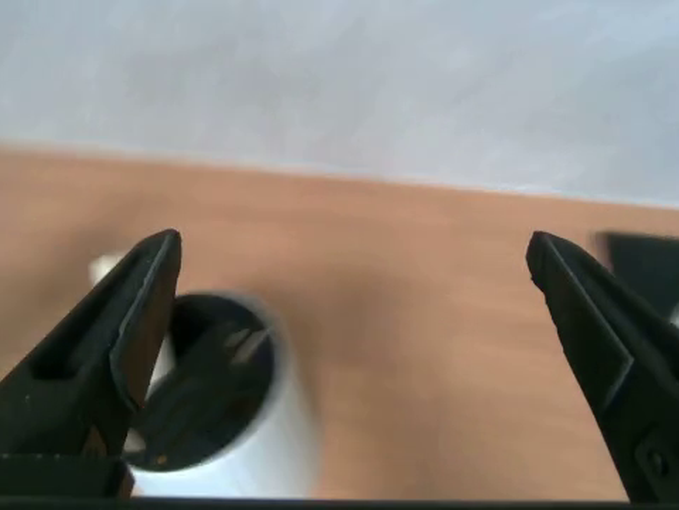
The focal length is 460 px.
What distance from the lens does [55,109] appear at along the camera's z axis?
866 mm

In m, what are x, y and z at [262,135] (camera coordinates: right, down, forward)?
(-0.135, -0.208, 0.800)

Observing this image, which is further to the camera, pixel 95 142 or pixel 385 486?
pixel 95 142

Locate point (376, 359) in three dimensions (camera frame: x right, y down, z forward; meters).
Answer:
(0.046, 0.129, 0.578)

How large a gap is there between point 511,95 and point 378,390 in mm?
444

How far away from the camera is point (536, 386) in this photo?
21.19 inches

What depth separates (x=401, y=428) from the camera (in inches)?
20.27

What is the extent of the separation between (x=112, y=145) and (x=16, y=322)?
39.7 cm

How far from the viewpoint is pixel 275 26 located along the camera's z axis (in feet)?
2.15

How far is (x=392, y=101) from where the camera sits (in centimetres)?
70.0

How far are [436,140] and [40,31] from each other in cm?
67.8

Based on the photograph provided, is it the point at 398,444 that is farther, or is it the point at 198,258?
the point at 198,258

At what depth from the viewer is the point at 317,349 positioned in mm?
594

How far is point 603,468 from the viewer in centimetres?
47.2

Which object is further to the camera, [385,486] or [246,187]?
[246,187]

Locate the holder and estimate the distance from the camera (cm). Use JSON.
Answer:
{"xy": [244, 424], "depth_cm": 32.7}

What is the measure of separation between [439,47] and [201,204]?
470mm

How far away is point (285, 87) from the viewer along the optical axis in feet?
2.37
